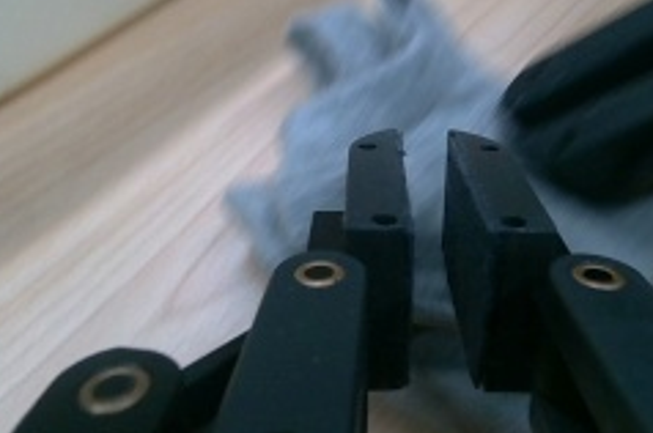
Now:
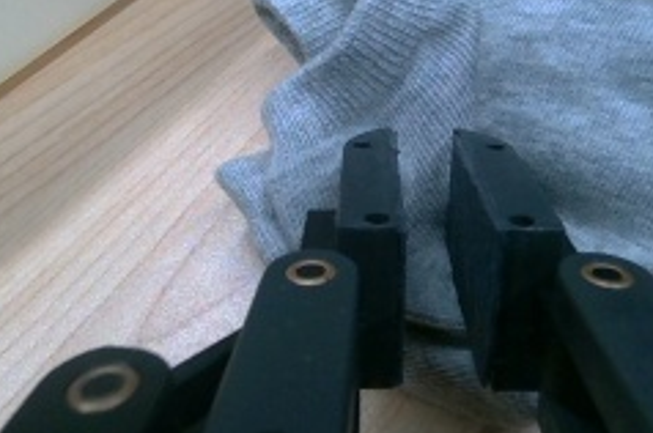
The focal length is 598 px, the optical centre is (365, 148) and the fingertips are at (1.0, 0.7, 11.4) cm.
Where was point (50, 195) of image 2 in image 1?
[85, 179]
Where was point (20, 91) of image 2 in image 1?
[62, 77]
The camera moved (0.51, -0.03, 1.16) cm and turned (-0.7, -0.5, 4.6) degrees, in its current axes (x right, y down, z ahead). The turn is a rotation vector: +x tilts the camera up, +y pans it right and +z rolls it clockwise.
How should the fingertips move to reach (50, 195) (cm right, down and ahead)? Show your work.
In image 1: (85, 179)
Lens distortion: small
Corrected for the turn = (85, 179) rotated by (0.7, 0.5, -4.6) degrees = (95, 194)
Parallax in x = 95 - 50 = 45 px
Pixels from centre = 95 - 365 = -270 px
Depth = (focal length * move right - pixels from centre * move ahead) / parallax = (598 * 0.51 - (-270) * 1.16) / 45 = (304.98 - (-313.2)) / 45 = 618.18 / 45 = 13.7 cm
Right of the camera = (x - centre x) * depth / focal length = (50 - 365) * 13.7 / 598 = -7.2 cm
Down from the camera = (y - centre y) * depth / focal length = (195 - 148) * 13.7 / 598 = 1.1 cm
From the fingertips = (right, down, depth) - fingertips = (-7.2, 1.1, 13.7) - (1.0, 0.7, 11.4) = (-8.2, 0.4, 2.3) cm
Between the fingers? no
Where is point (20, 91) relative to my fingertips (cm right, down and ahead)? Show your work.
In image 1: (62, 77)
Lens distortion: small
Corrected for the turn = (62, 77) rotated by (0.7, 0.5, -4.6) degrees = (63, 94)
Parallax in x = 63 - 20 = 43 px
Pixels from centre = 63 - 365 = -302 px
Depth = (focal length * move right - pixels from centre * move ahead) / parallax = (598 * 0.51 - (-302) * 1.16) / 43 = (304.98 - (-350.32)) / 43 = 655.3 / 43 = 15.2 cm
Right of the camera = (x - centre x) * depth / focal length = (20 - 365) * 15.2 / 598 = -8.8 cm
Down from the camera = (y - centre y) * depth / focal length = (91 - 148) * 15.2 / 598 = -1.4 cm
From the fingertips = (right, down, depth) - fingertips = (-8.8, -1.4, 15.2) - (1.0, 0.7, 11.4) = (-9.8, -2.1, 3.8) cm
Between the fingers? no
